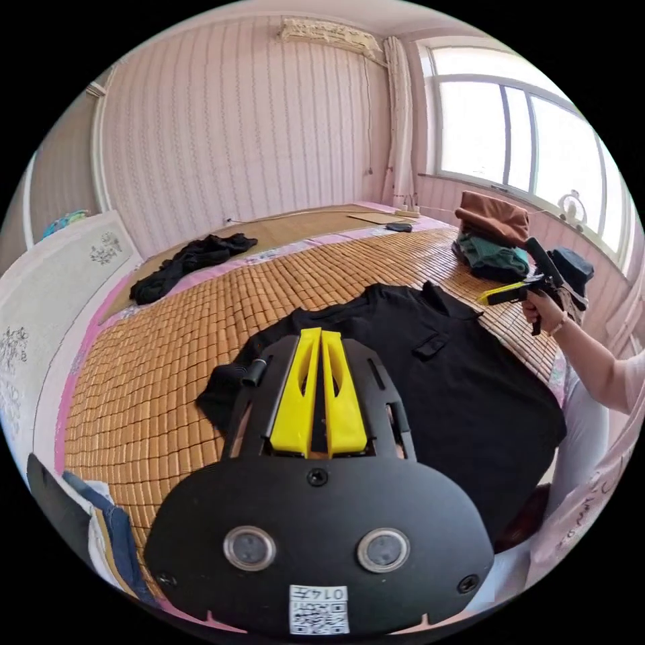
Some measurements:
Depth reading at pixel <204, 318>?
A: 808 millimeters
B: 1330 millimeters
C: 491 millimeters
C
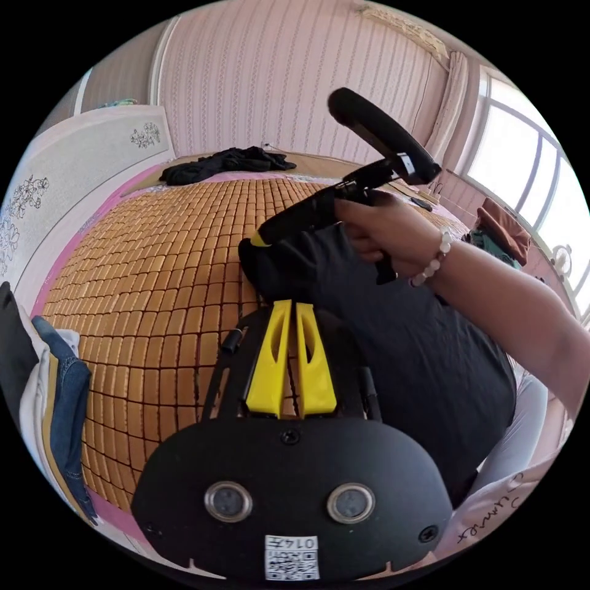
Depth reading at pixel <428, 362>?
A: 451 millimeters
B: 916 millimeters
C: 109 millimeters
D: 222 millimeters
D
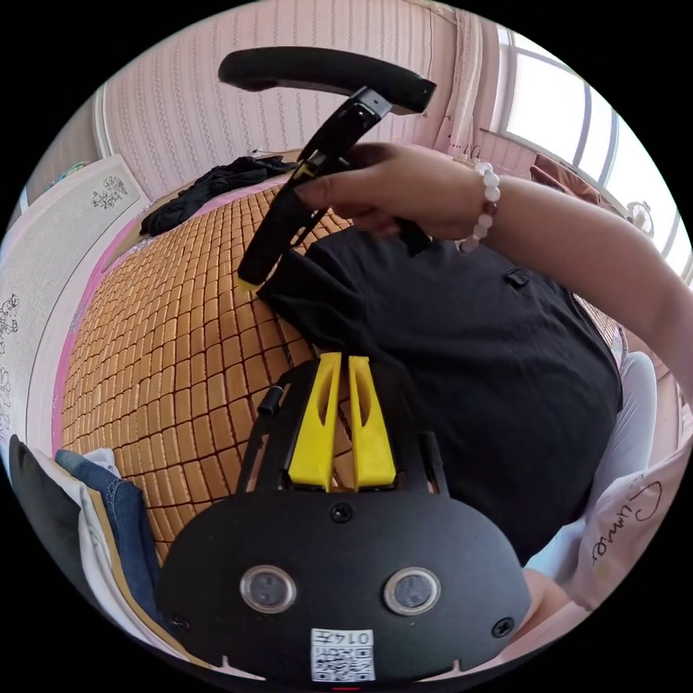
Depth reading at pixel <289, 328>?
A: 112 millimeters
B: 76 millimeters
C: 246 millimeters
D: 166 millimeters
C
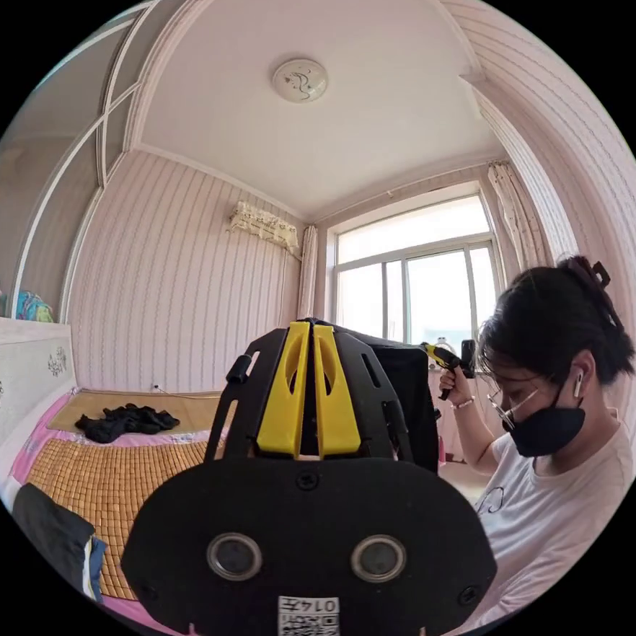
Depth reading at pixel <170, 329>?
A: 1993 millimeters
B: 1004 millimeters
A
